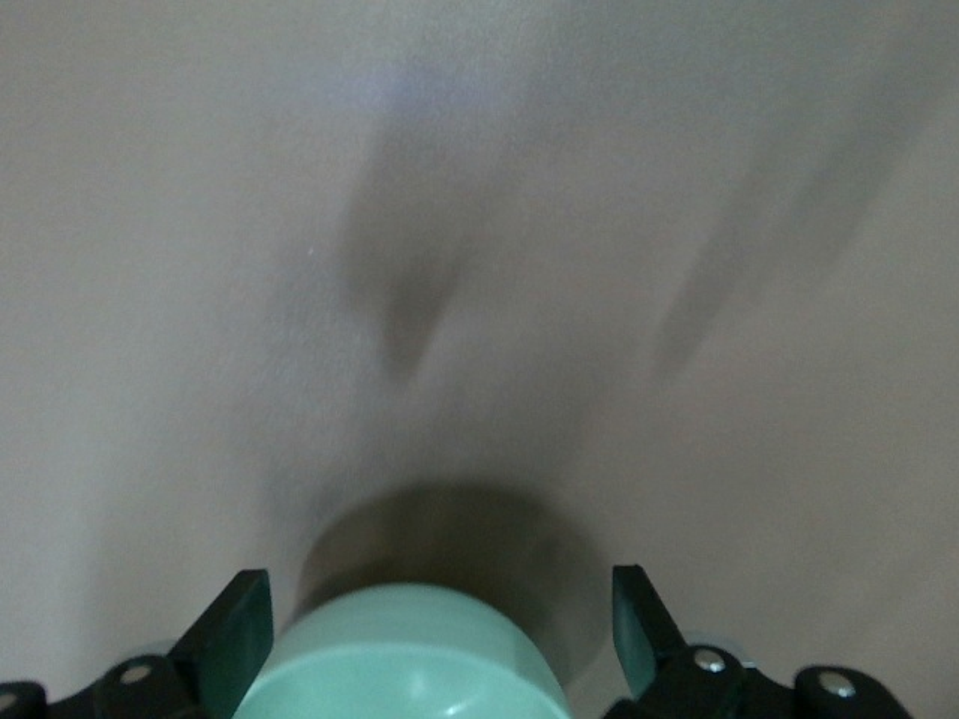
From the wrist camera's point of view, how high or low is the paler mint-green bowl at pixel (391,650) relative to the gripper's aim?
1) up by 23 millimetres
2) down by 23 millimetres
-> 2
Where does the paler mint-green bowl at pixel (391,650) sit laterally compared with the fingertips, in millimetres?
-> Left by 15 millimetres.
